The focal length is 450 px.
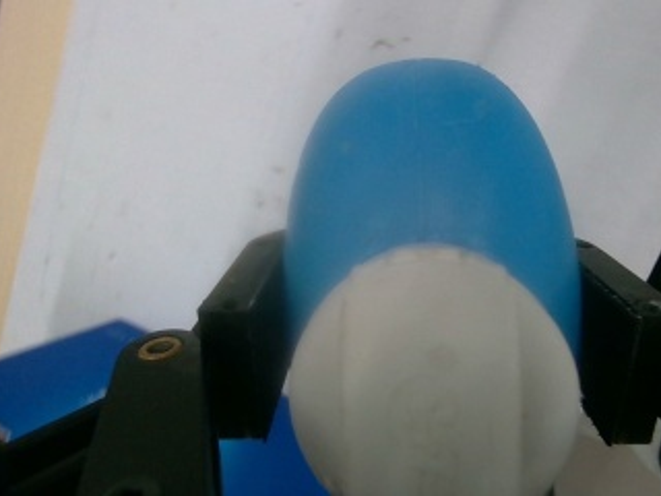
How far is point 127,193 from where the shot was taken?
40.3 cm

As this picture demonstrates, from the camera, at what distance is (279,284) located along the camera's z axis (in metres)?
0.086

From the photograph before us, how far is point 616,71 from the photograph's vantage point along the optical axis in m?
0.289

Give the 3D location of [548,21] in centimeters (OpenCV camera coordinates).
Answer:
(15.2, -15.8, 29.7)

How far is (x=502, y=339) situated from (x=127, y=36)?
42.4 centimetres

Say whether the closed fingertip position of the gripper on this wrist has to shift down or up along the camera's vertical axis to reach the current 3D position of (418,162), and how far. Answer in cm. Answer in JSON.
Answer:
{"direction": "up", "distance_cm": 2.1}

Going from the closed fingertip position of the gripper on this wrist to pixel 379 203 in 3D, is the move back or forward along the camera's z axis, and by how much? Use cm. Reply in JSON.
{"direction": "back", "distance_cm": 3.8}

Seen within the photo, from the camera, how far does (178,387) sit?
64mm

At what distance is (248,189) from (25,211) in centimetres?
24.2

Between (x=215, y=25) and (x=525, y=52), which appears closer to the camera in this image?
(x=525, y=52)

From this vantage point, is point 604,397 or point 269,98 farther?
point 269,98

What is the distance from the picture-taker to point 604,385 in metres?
0.076

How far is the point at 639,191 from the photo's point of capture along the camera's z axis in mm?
294

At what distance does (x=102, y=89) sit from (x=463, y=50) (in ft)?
0.990

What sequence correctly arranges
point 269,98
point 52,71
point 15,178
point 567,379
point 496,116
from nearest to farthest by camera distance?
point 567,379, point 496,116, point 269,98, point 52,71, point 15,178

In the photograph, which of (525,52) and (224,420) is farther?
(525,52)

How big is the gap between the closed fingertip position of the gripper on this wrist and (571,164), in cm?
25.4

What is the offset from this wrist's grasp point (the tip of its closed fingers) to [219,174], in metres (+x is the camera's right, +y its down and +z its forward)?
(-0.110, -0.067, 0.266)

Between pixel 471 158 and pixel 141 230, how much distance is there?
377 mm

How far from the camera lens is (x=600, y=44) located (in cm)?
29.0

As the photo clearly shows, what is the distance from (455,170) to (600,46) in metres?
0.300

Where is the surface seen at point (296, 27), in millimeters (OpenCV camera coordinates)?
(-25, -169, 345)

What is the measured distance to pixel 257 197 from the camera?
37.0 centimetres

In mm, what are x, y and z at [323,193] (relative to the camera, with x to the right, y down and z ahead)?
(-1, -10, 83)

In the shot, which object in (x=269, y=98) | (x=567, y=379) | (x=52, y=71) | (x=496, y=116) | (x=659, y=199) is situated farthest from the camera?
(x=52, y=71)

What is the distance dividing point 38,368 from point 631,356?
369mm

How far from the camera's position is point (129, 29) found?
0.384m
